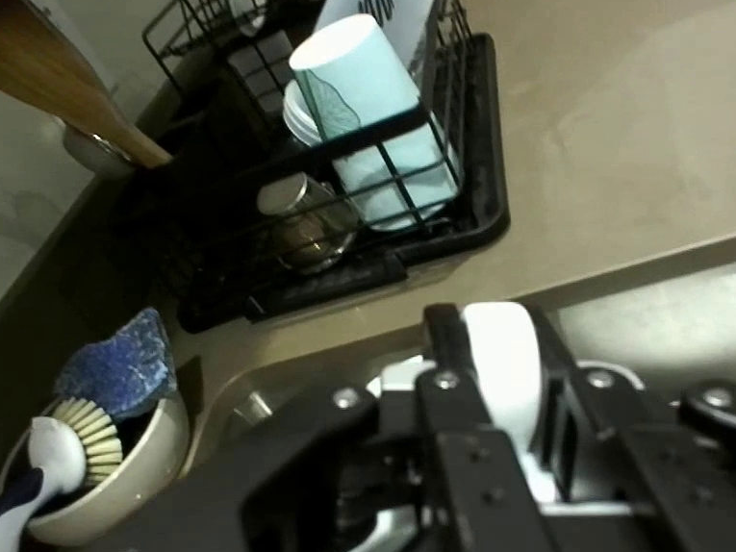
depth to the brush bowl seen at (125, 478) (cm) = 42.5
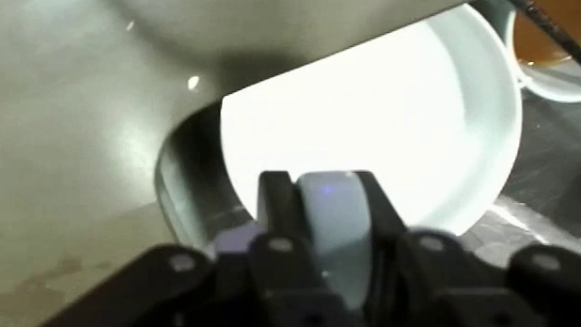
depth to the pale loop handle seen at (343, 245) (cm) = 14.2
